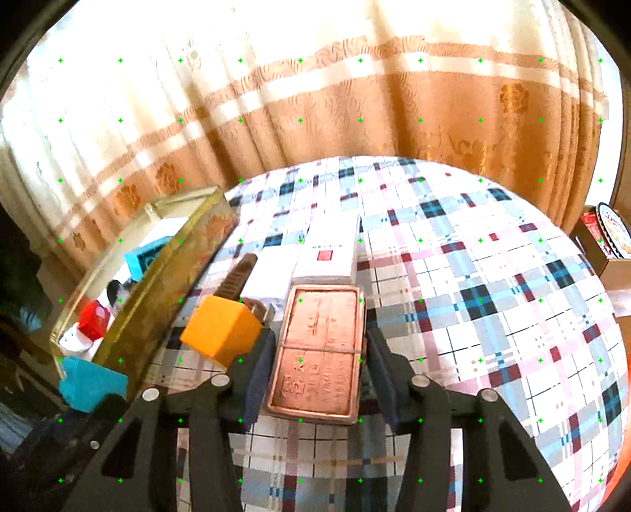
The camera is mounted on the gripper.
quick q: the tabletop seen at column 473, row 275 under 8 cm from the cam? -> Nope.
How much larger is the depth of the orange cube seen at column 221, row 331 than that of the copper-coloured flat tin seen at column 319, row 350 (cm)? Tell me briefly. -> It's 2.6 cm deeper.
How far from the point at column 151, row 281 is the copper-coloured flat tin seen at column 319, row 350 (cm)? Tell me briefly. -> They're about 16.8 cm apart.
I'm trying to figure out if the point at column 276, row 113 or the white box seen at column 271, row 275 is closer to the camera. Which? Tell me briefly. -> The white box seen at column 271, row 275, it seems.
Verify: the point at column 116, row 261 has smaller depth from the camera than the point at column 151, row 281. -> Nope.
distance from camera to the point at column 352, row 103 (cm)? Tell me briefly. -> 29.6 cm or so.
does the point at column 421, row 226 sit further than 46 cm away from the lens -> Nope.
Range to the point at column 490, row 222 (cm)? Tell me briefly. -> The point at column 490, row 222 sits about 17.2 cm away.
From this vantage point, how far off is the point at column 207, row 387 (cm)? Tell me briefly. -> Maybe 7.0 cm.
